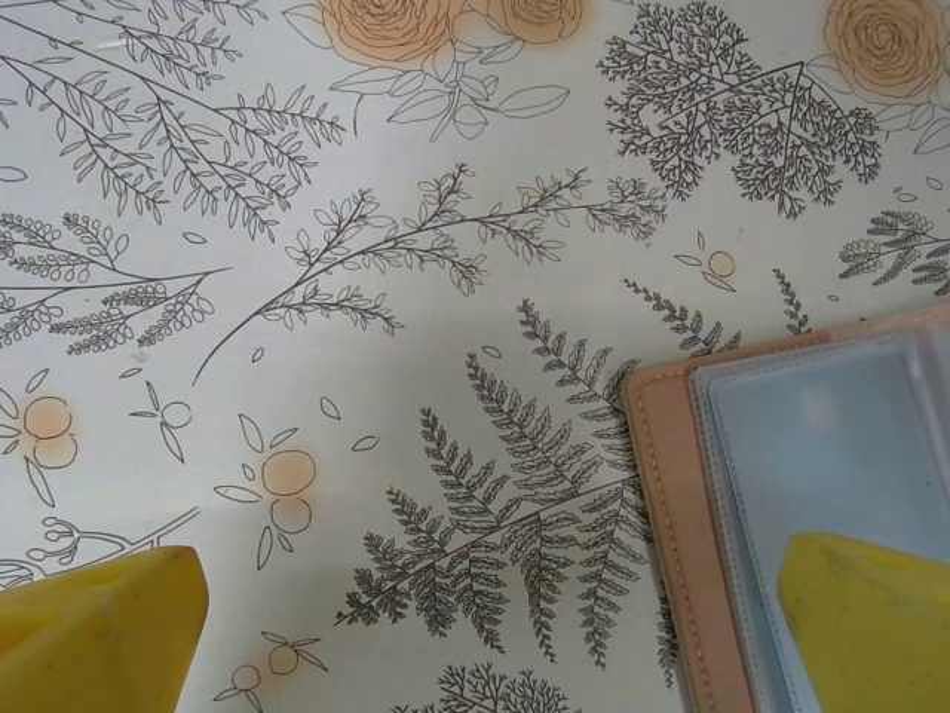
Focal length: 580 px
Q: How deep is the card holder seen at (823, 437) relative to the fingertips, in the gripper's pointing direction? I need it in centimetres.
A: 5.7 cm along the approach axis.
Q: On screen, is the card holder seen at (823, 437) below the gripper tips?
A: No.
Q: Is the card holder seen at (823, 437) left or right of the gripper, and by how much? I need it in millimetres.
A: Looks like 88 mm to the right.
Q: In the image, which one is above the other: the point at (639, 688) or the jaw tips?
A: In the image, the jaw tips are above the point at (639, 688).
